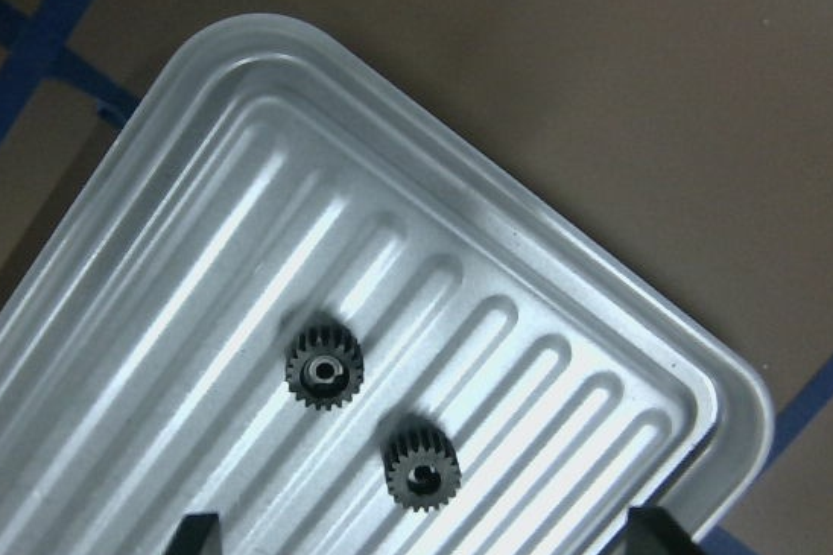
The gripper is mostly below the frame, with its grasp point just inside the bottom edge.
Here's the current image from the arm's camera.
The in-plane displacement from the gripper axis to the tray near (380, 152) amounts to 0.9 centimetres left and 8.7 centimetres up.
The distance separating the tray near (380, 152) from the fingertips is 9.5 centimetres.
